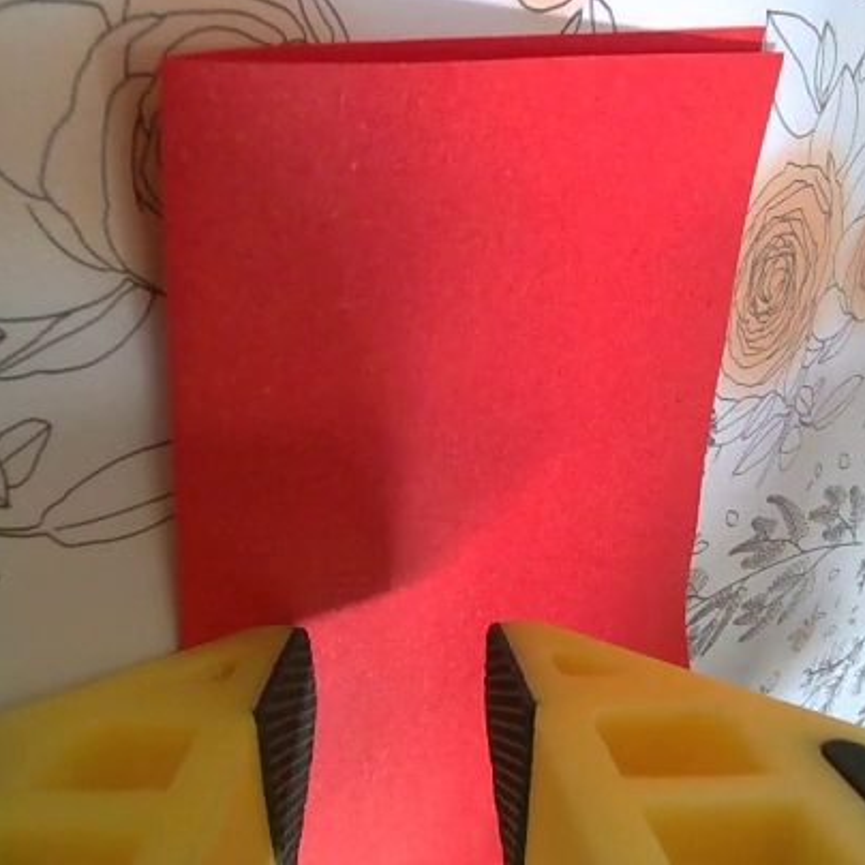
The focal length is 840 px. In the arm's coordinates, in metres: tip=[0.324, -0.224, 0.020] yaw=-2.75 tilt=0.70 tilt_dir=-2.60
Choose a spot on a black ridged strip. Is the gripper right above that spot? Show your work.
Black ridged strip: at (283, 714)
Where the gripper would land: (364, 632)
Error right in the image ≈ -0.016 m
Error up in the image ≈ 0.005 m (as if seen from straight overhead; perspective puts the point's pixel below the landing spot)
Image right, in the arm's axes = (cos(yaw), sin(yaw)) = (cos(-2.75), sin(-2.75)) = (-0.924, -0.382)
Image up, in the arm's axes = (-sin(yaw), cos(yaw)) = (0.382, -0.924)
Move = error right × image right + error up × image up = -0.016 × (-0.924, -0.382) + 0.005 × (0.382, -0.924) = (0.017, 0.001) m
New position = tip + move = (0.324, -0.224) + (0.017, 0.001) = (0.341, -0.223) m
Length of the move = √(0.017² + 0.001²) = 0.017 m
Lined up (within 0.02 m)? 0.017 < 0.02, so yes
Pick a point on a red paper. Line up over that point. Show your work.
Red paper: at (450, 253)
Where the gripper would land: (364, 632)
Error right in the image ≈ 0.012 m
Error up in the image ≈ 0.044 m
Image right, in the arm's axes = (cos(yaw), sin(yaw)) = (cos(-2.75), sin(-2.75)) = (-0.924, -0.382)
Image up, in the arm's axes = (-sin(yaw), cos(yaw)) = (0.382, -0.924)
Move = error right × image right + error up × image up = 0.012 × (-0.924, -0.382) + 0.044 × (0.382, -0.924) = (0.006, -0.045) m
New position = tip + move = (0.324, -0.224) + (0.006, -0.045) = (0.330, -0.269) m
Length of the move = √(0.006² + (-0.045)²) = 0.045 m
Lined up before moving (within 0.02 m)? 0.045 ≥ 0.02, so no
